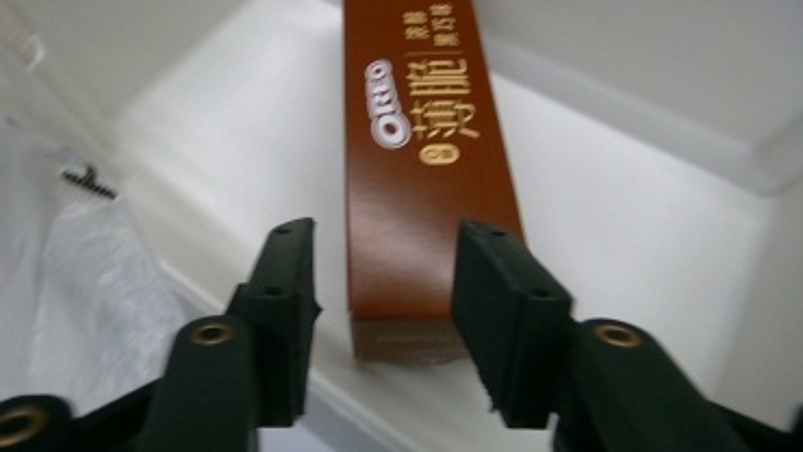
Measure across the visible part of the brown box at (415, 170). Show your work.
Physical size ~ 5.3 cm
Edges: (348, 172), (506, 169)
Size in pixels = sqrt((506 - 348)**2 + (172 - 169)**2) = 158 px
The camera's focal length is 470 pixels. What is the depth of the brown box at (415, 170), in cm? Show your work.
Depth = focal length * physical size / size in pixels = 470 * 5.3 / 158 = 15.8 cm
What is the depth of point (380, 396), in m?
0.173
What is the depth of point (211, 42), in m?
0.258
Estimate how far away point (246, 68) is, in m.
0.249
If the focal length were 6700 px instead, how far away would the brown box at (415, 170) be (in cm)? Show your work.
Depth = focal length * physical size / size in pixels = 6700 * 5.3 / 158 = 224.7 cm
